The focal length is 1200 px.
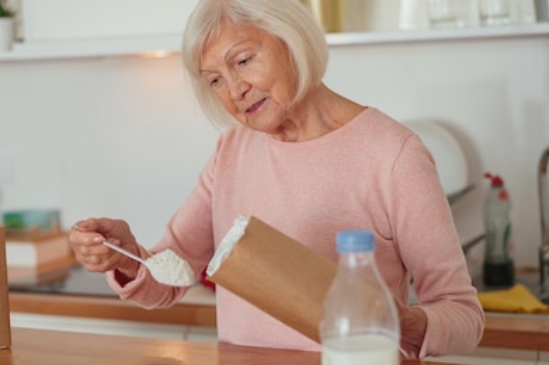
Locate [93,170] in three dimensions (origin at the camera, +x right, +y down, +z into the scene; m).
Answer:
(-0.58, -0.04, 3.80)

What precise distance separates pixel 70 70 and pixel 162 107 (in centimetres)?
35

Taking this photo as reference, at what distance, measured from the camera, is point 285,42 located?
79.1 inches

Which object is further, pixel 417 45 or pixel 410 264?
pixel 417 45

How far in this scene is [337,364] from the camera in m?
1.38

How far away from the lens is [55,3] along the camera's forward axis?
337cm

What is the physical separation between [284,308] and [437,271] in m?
0.37

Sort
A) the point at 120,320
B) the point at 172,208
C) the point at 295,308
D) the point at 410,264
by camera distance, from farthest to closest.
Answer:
the point at 172,208
the point at 120,320
the point at 410,264
the point at 295,308

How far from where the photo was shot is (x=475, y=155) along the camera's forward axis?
3.29 metres

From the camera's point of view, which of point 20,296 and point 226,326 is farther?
point 20,296

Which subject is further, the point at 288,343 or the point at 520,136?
the point at 520,136

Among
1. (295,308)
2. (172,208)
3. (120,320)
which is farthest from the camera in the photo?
(172,208)

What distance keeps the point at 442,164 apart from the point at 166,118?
924 millimetres

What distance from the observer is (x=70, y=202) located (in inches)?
151

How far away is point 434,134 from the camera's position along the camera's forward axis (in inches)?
127

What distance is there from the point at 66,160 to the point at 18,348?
1.79 metres

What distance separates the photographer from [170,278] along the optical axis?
181cm

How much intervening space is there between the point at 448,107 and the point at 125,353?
1.55 m

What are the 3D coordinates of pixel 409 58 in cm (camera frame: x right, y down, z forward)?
(37, -34, 334)

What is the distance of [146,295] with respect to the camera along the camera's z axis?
2142 mm

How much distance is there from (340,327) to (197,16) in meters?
0.77

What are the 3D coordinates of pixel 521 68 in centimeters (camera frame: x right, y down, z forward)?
(66, -30, 322)

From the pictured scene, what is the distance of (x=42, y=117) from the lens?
3.86m
